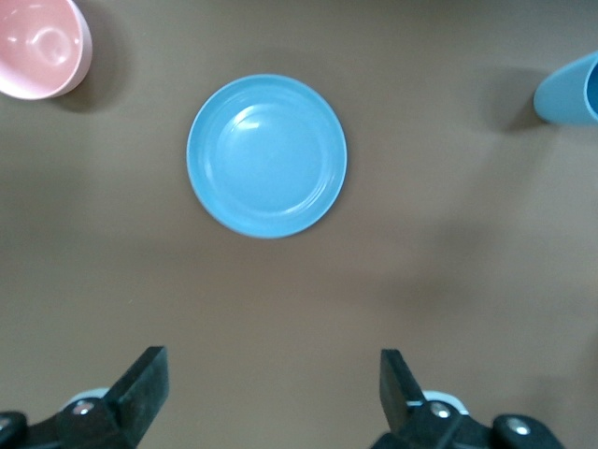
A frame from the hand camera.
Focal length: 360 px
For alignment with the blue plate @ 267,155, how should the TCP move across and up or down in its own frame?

Left: 3.0 centimetres, up: 11.4 centimetres

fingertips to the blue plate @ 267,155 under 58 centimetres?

Yep

